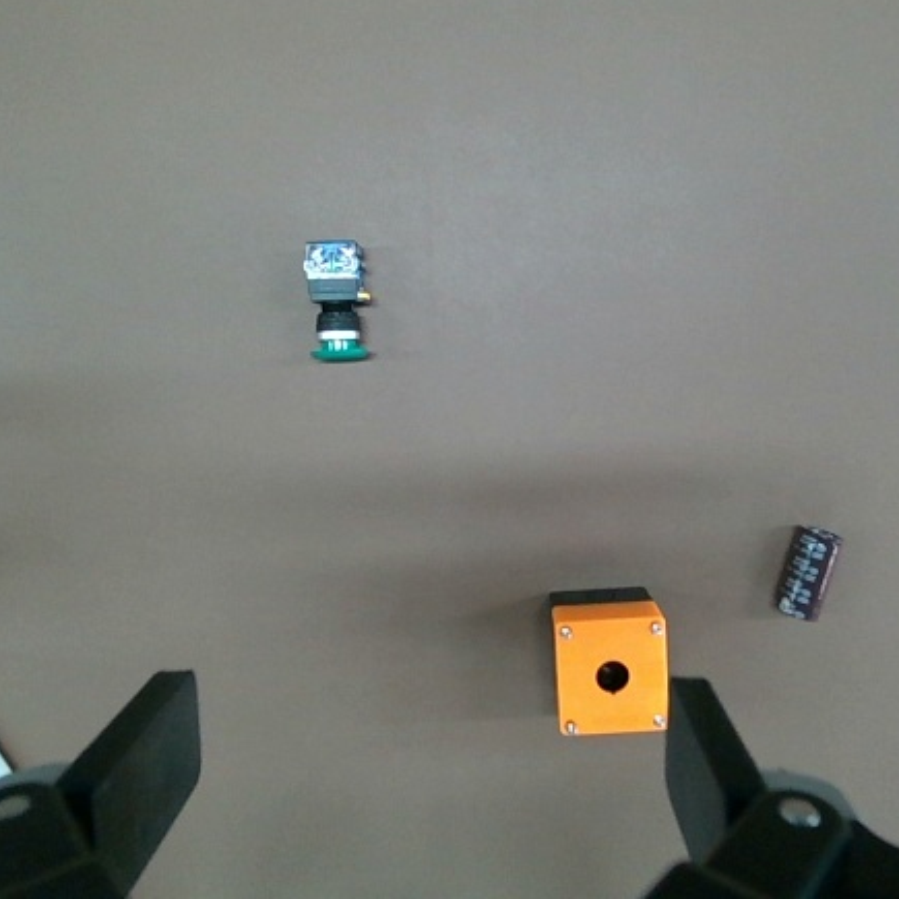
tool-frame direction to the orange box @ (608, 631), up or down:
Down
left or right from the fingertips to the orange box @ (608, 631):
Right
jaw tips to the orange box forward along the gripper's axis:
343 millimeters
